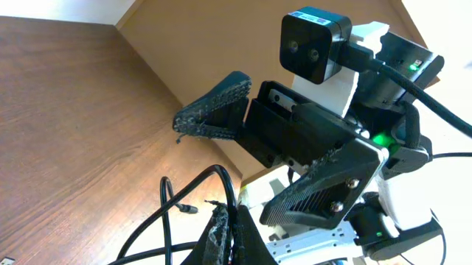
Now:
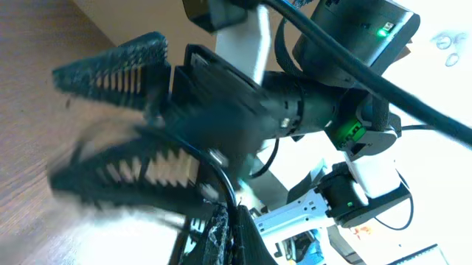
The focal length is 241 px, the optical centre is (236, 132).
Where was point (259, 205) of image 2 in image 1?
[280, 232]
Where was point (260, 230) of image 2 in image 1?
[285, 251]
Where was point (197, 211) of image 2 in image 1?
moved
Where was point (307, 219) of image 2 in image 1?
[334, 245]
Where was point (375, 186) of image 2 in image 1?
[402, 212]
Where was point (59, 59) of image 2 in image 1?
[107, 83]
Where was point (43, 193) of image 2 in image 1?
[89, 201]
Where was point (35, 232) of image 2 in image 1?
[81, 236]
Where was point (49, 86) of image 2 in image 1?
[98, 106]
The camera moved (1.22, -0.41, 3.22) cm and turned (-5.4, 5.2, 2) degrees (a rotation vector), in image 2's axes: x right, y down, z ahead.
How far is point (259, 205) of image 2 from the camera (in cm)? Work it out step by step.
In image 1: (280, 232)
Lens distortion: small
With the camera's turn undone = (280, 232) rotated by (5.4, -5.2, -2) degrees = (260, 204)
Parallax in x = 260 - 259 = 1 px, too small to triangulate
Depth ≈ 303.0 cm
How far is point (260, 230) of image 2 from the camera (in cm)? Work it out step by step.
In image 1: (285, 251)
Lens distortion: small
With the camera's turn undone = (285, 251) rotated by (5.4, -5.2, -2) degrees = (265, 221)
Parallax in y = 221 - 230 = -9 px, too small to triangulate
Depth ≈ 45.9 cm
